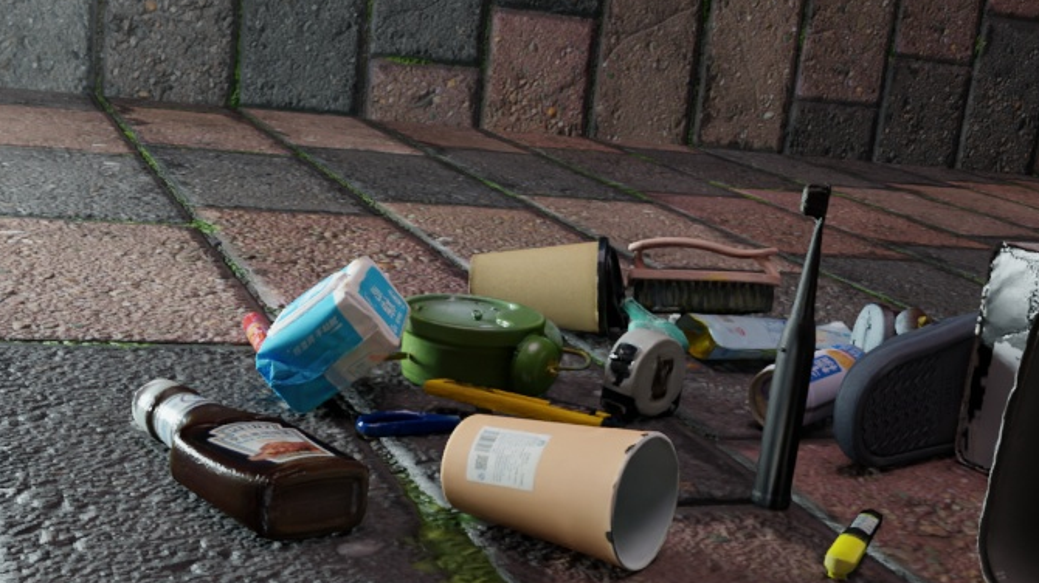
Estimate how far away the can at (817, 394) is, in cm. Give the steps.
Edges: (748, 387), (865, 353)
Real size across the view ≈ 9.7 cm
Size in the image = √((865 − 748)² + (387 − 353)²) = 122 px
Focal length ≈ 1420 px
Depth = focal length × real size / size in the image = 1420 × 9.7 / 122 = 112.9 cm
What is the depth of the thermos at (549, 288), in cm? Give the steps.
Edges: (470, 291), (621, 270)
Real size across the view ≈ 14.1 cm
Size in the image = √((621 − 470)² + (291 − 270)²) = 152 px
Depth = focal length × real size / size in the image = 1420 × 14.1 / 152 = 131.7 cm
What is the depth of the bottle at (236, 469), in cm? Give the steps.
Edges: (133, 399), (361, 522)
Real size across the view ≈ 15.3 cm
Size in the image = √((361 − 133)² + (522 − 399)²) = 259 px
Depth = focal length × real size / size in the image = 1420 × 15.3 / 259 = 83.9 cm
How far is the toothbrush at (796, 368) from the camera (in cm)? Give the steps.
Edges: (822, 185), (769, 508)
Real size across the view ≈ 20.8 cm
Size in the image = √((822 − 769)² + (508 − 185)²) = 327 px
Depth = focal length × real size / size in the image = 1420 × 20.8 / 327 = 90.3 cm
